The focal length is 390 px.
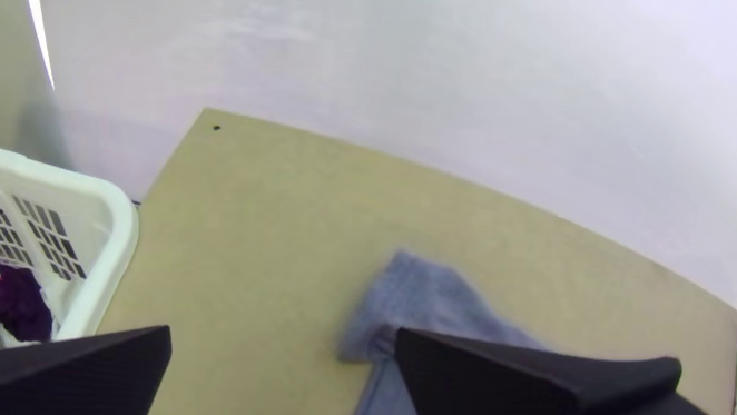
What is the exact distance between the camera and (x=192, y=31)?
415mm

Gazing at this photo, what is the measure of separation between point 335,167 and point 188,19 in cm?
28.1

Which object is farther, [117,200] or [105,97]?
[105,97]

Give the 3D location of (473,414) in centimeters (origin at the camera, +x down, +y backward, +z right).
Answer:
(4.3, -7.2, 2.5)

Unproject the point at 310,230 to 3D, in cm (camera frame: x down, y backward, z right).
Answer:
(1.8, -29.1, -4.5)

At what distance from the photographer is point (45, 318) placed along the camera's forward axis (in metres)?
0.335

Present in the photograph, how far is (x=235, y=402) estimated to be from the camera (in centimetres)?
19.8

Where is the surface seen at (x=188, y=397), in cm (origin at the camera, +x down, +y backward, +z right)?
(11.4, -19.0, -10.3)

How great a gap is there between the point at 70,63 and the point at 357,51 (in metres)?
0.466

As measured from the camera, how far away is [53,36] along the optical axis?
413mm

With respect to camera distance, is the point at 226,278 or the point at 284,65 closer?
the point at 226,278

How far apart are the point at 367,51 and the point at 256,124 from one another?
16.3cm

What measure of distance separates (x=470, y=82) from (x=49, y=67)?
2.178 feet

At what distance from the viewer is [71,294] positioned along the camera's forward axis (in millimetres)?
330

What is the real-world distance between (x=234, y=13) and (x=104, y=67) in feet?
0.823

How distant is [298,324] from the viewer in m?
0.242

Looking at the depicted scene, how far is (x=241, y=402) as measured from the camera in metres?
0.199

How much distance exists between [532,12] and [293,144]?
0.297 meters

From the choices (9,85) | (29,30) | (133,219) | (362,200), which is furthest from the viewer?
(9,85)

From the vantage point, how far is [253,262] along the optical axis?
26.1cm

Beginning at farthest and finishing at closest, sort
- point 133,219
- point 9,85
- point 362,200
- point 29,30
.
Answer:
point 9,85
point 29,30
point 362,200
point 133,219

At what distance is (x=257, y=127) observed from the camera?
0.348m

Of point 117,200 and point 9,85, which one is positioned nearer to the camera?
point 117,200
